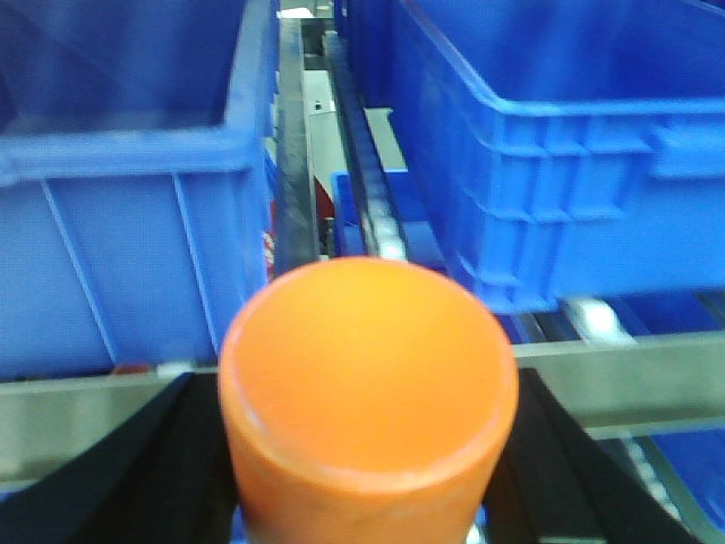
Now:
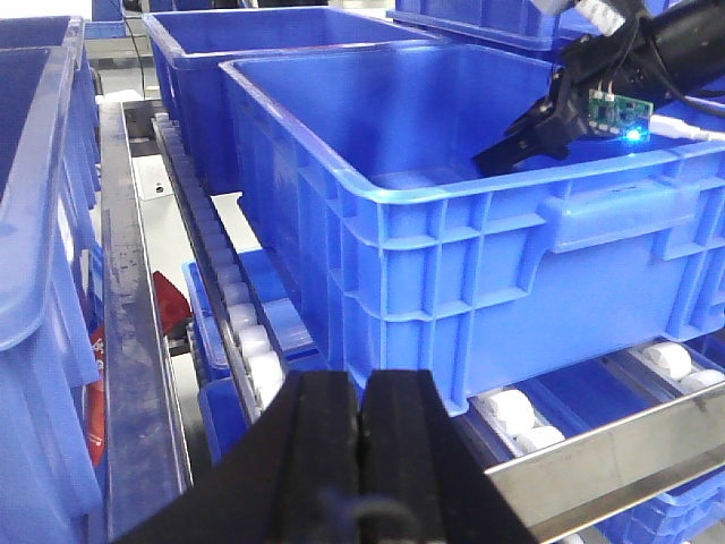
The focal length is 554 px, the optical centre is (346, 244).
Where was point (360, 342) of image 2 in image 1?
[470, 234]
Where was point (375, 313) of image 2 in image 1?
[487, 209]
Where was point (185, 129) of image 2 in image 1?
[350, 47]
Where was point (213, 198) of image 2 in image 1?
[367, 112]
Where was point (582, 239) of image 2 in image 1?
[684, 169]
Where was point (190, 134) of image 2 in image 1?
[355, 51]
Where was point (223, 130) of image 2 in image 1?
[384, 50]
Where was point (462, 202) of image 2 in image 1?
[575, 121]
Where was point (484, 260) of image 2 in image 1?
[588, 176]
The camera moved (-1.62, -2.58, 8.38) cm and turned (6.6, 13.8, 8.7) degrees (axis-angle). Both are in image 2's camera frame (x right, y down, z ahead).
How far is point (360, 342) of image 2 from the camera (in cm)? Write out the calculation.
Same point in image 1: (470, 234)
Lens distortion: small
With the camera's turn undone = (470, 234) rotated by (-6.6, -13.8, -8.7) degrees = (337, 289)
Parallax in y = 289 - 342 = -53 px
Pixels from centre = 289 - 244 = 45 px
Depth = (focal length * move down - pixels from centre * move ahead) / parallax = (554 * (-2.58) - 45 * 8.38) / (-53) = (-1429.32 - 377.1) / (-53) = -1806.42 / (-53) = 34.1 cm
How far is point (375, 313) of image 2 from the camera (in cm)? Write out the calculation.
Same point in image 1: (487, 209)
Lens distortion: small
With the camera's turn undone = (487, 209) rotated by (-6.6, -13.8, -8.7) degrees = (349, 263)
Parallax in y = 263 - 313 = -50 px
Pixels from centre = 263 - 244 = 19 px
Depth = (focal length * move down - pixels from centre * move ahead) / parallax = (554 * (-2.58) - 19 * 8.38) / (-50) = (-1429.32 - 159.22) / (-50) = -1588.54 / (-50) = 31.8 cm
